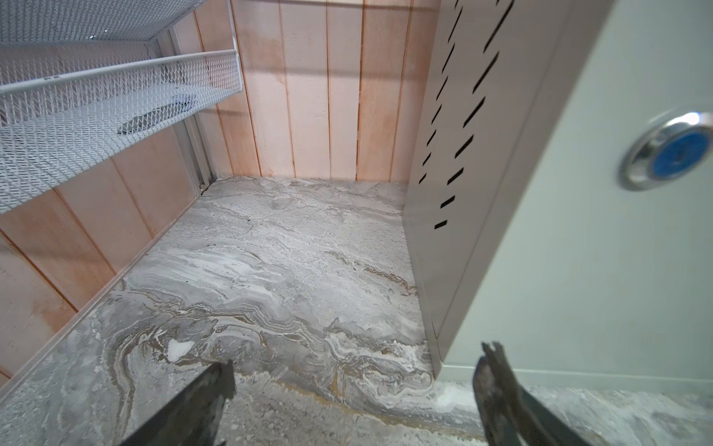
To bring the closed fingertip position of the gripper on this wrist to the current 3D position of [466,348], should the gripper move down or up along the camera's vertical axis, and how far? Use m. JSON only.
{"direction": "down", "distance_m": 0.025}

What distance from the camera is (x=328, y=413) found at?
178mm

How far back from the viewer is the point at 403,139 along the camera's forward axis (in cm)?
43.2

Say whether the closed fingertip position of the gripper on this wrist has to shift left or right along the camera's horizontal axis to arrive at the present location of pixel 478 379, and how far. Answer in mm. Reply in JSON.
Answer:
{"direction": "right", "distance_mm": 48}

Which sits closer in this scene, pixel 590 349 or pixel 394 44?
pixel 590 349

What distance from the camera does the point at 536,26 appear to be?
97 millimetres

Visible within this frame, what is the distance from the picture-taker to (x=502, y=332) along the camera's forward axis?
16.0 centimetres

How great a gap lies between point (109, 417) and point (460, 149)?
0.293 m

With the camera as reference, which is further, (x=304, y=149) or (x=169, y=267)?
(x=304, y=149)

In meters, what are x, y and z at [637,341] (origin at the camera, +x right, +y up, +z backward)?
(0.184, -0.066, -0.159)

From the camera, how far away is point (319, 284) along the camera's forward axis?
26.6 centimetres

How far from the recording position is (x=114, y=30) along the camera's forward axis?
28.2 cm

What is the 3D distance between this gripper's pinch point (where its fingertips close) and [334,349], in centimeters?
12.7

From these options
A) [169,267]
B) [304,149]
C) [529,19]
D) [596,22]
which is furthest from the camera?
[304,149]

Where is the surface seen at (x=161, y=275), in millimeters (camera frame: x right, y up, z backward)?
(-202, -46, -270)

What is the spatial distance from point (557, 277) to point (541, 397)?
0.385 ft

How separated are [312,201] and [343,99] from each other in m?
0.165

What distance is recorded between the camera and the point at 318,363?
20.4 centimetres

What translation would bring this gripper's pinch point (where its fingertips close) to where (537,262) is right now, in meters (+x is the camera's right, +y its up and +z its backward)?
(0.095, 0.036, -0.031)

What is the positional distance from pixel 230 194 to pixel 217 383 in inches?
14.39

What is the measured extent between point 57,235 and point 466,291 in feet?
1.305

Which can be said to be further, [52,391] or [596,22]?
[52,391]

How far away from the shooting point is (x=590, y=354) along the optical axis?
0.169 metres

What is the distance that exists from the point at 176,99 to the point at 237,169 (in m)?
0.219

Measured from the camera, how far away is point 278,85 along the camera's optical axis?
0.404 m

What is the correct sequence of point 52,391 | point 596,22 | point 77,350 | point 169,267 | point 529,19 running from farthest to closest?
point 169,267 > point 77,350 > point 52,391 > point 529,19 > point 596,22

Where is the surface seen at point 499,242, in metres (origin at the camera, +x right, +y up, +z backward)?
(0.072, -0.006, -0.120)
